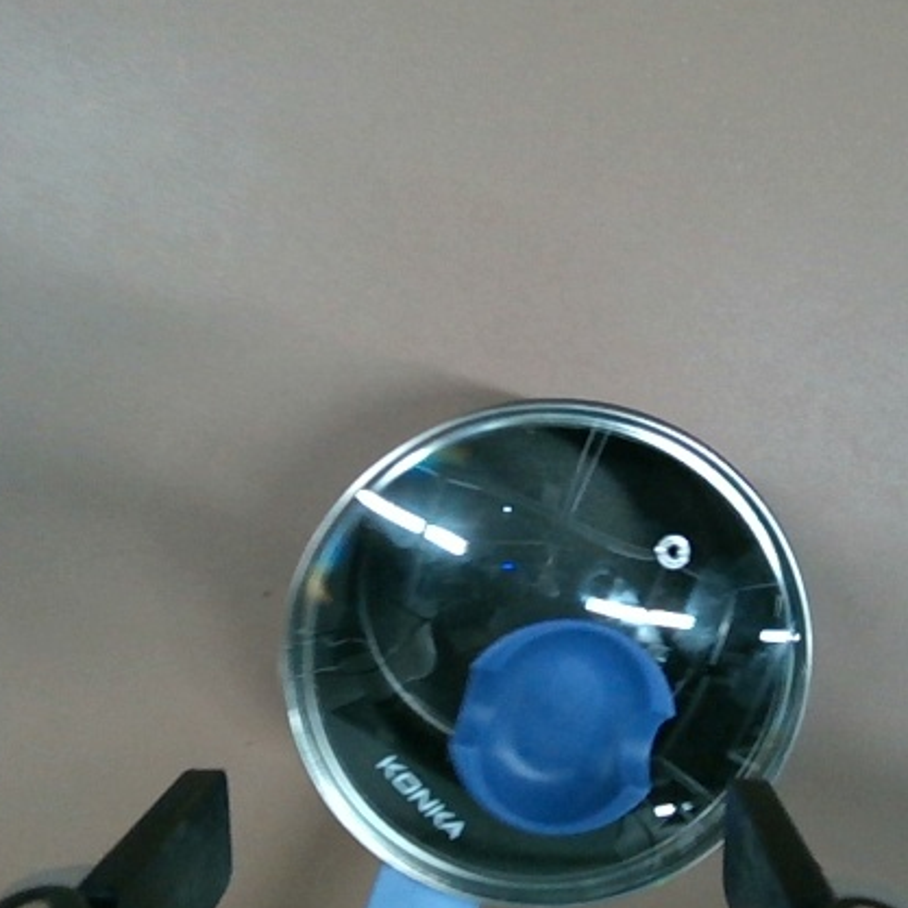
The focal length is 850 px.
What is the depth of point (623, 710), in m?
0.227
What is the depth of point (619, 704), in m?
0.227
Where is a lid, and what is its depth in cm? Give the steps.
Location: (532, 541)
Opposite edges: (291, 626), (807, 678)
Size in pixels = sqrt((807 - 291)^2 + (678 - 626)^2) = 519 px
Actual size: about 17.6 cm
Distance = focal length * actual size / size in pixels = 850 * 17.6 / 519 = 28.8 cm
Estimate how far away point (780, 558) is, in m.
0.281
